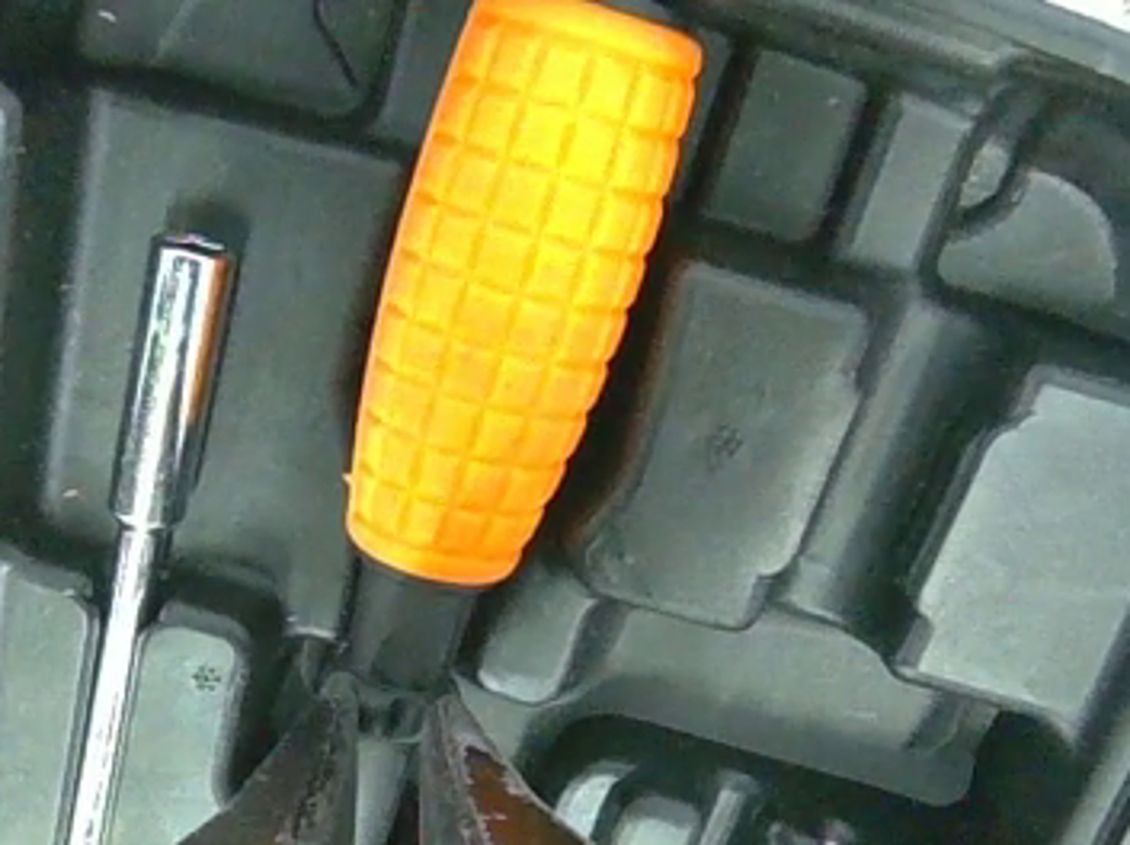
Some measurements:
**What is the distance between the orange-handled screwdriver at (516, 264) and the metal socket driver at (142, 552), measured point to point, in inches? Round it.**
A straight line from the orange-handled screwdriver at (516, 264) to the metal socket driver at (142, 552) would be 2 inches long.

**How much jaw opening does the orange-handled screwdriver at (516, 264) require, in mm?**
The orange-handled screwdriver at (516, 264) measures 24 millimetres across.

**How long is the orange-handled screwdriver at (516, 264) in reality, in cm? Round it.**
Along its longest axis, the orange-handled screwdriver at (516, 264) measures 8 centimetres.

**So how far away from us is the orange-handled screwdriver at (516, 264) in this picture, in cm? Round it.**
The orange-handled screwdriver at (516, 264) has a depth from the camera of 12 centimetres.

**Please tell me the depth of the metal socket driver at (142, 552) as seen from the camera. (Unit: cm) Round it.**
The depth of the metal socket driver at (142, 552) is 15 centimetres.

